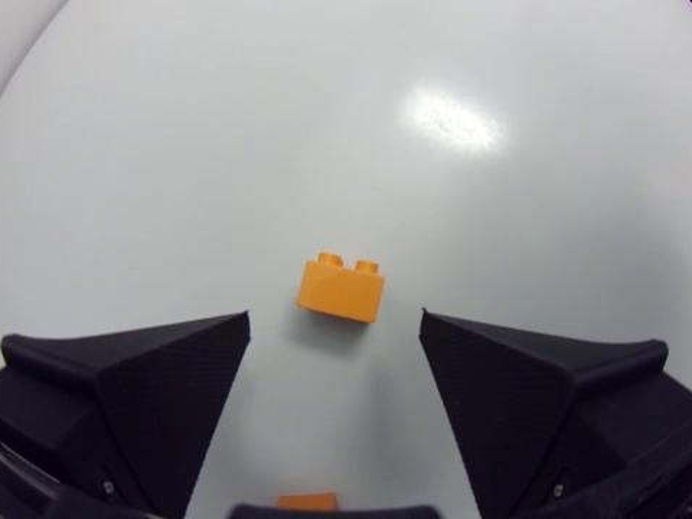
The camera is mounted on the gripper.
sensor-to-surface at [327, 156] distance (cm): 16.5
the surface at [274, 193] range from camera (cm): 16.5
depth at the surface at [570, 355] (cm): 5.6
the surface at [136, 280] depth from viewpoint (cm): 16.6
the surface at [327, 156] to the surface at [570, 355] dist (cm): 14.4
nearest to cam (the surface at [196, 248]|the surface at [101, 46]): surface at [196, 248]
